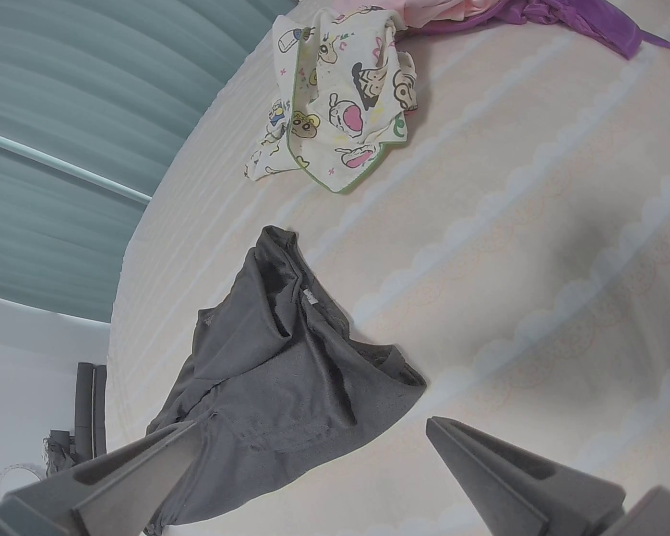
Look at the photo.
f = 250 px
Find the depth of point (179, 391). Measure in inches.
11.4 in
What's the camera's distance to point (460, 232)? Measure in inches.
6.4 in
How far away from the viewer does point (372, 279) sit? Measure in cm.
19.1 cm
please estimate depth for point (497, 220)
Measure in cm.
15.0 cm
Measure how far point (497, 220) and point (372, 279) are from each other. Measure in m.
0.097 m
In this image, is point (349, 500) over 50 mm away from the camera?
yes
